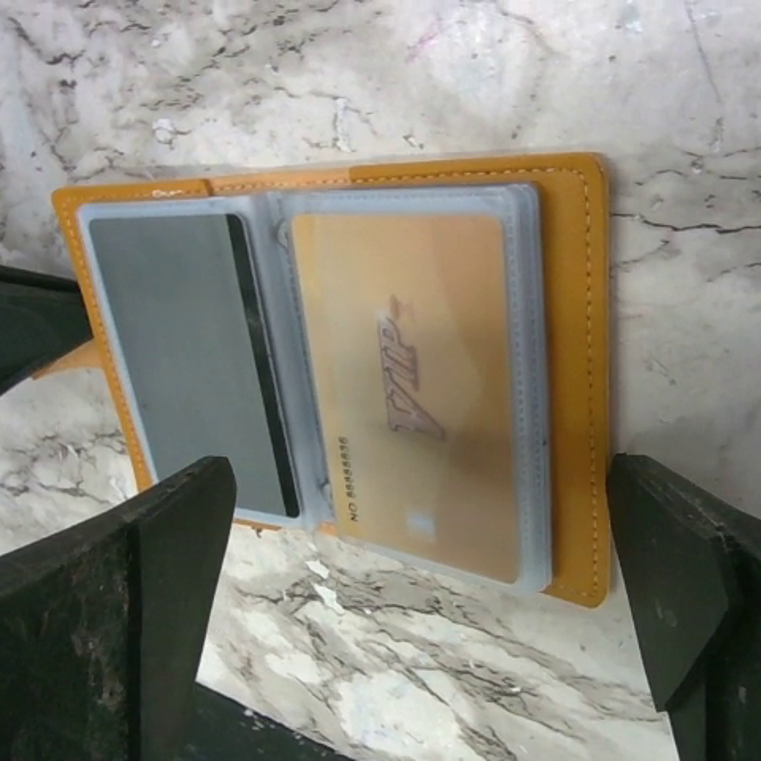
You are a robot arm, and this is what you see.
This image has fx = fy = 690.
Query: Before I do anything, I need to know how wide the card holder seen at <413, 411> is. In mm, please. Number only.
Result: 94
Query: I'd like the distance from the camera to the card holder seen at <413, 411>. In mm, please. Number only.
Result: 158
